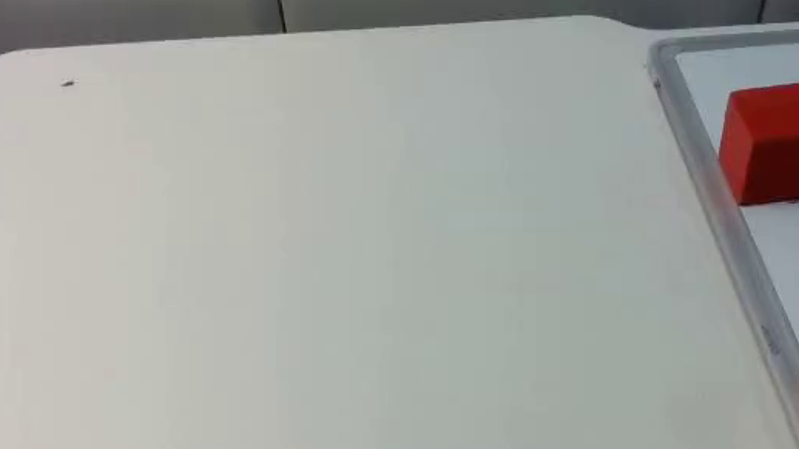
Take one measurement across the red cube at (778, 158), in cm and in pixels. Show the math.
Real size ≈ 6.7 cm
Opposite edges: (770, 87), (784, 199)
Size in pixels = √((784 - 770)² + (199 - 87)²) = 113 px
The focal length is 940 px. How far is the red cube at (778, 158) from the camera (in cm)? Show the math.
Depth = focal length × real size / size in pixels = 940 × 6.7 / 113 = 55.7 cm
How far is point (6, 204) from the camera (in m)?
0.613
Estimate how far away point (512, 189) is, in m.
0.610
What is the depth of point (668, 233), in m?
0.578
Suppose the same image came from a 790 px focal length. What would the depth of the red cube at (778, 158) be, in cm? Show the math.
Depth = focal length × real size / size in pixels = 790 × 6.7 / 113 = 46.8 cm
